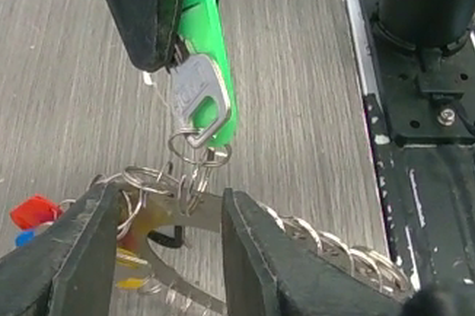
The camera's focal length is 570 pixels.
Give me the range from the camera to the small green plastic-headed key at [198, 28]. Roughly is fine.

The photo places the small green plastic-headed key at [198, 28] at a depth of 0.14 m.

